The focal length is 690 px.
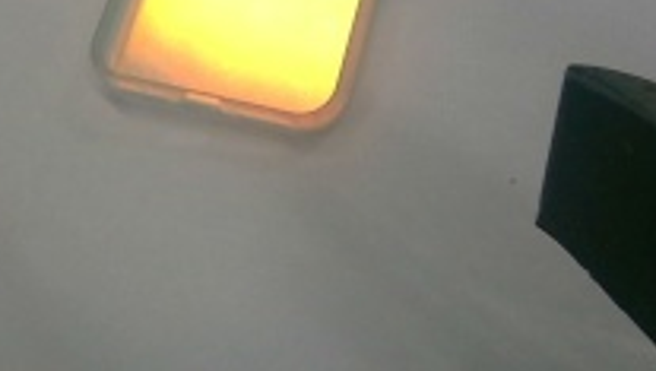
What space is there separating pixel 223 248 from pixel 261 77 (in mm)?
48

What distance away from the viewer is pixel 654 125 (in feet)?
0.279

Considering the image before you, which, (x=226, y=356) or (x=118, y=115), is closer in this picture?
(x=226, y=356)

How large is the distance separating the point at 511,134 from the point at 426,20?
0.126 feet

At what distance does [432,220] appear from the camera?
0.168 m

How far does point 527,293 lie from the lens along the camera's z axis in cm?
16.1

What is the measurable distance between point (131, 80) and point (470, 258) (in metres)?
0.103

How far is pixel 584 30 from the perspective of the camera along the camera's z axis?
0.590 feet

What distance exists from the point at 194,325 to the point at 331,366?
0.034 meters

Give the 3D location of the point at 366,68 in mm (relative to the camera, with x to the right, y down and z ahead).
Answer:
(9, -31, 184)

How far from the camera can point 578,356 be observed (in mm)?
155

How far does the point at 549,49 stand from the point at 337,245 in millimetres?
72

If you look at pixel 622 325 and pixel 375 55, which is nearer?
pixel 622 325

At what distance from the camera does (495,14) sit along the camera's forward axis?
184 mm

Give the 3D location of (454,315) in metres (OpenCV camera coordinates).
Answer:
(0.027, 0.028, 0.161)

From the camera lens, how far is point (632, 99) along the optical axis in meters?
0.089

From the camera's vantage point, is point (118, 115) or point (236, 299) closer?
point (236, 299)

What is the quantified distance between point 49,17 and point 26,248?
75 mm

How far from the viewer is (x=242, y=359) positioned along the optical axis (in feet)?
0.537

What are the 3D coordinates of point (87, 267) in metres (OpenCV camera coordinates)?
(-0.063, 0.022, 0.176)

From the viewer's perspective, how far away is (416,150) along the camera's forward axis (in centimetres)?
17.5
